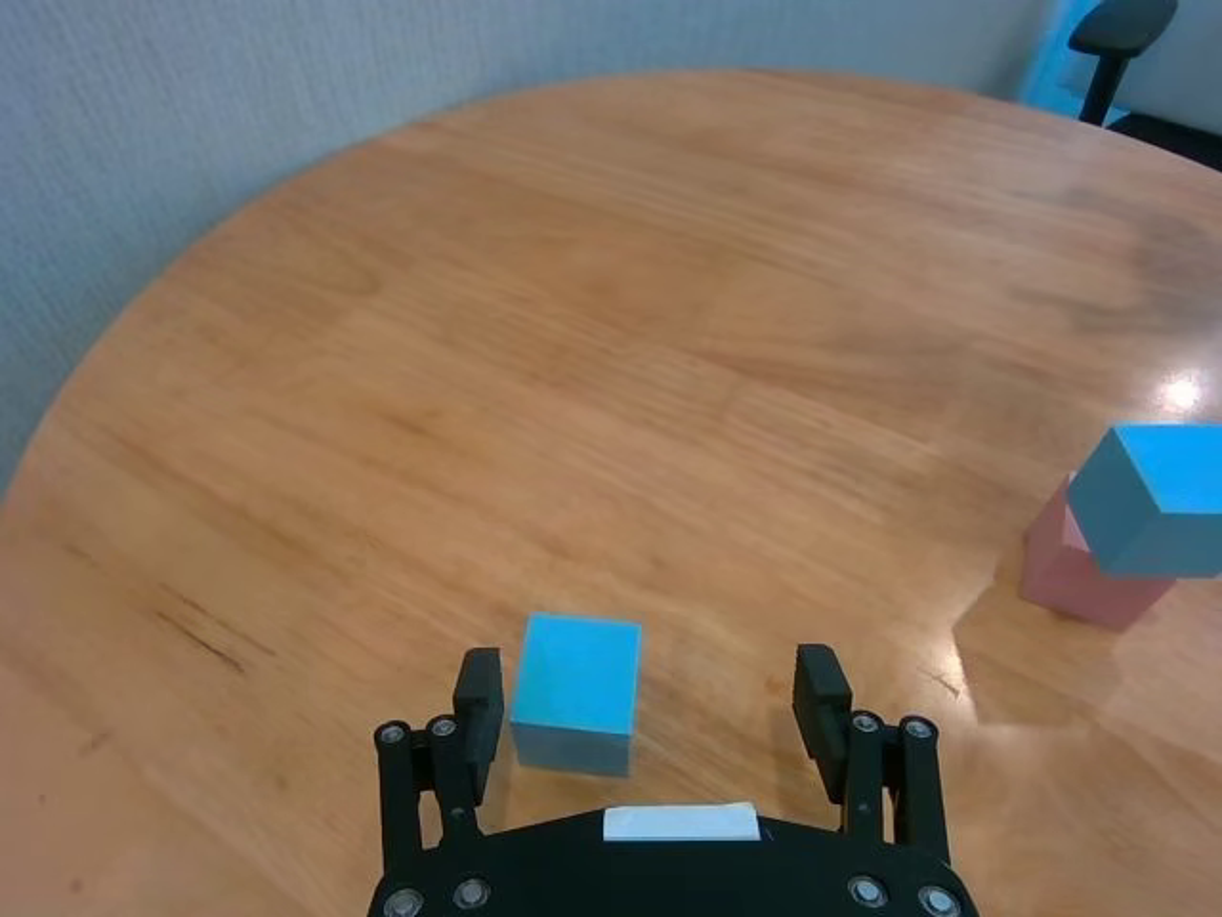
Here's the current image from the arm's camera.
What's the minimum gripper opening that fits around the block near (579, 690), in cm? That'd be about 3.1 cm.
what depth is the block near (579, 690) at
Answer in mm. I'd estimate 183 mm.
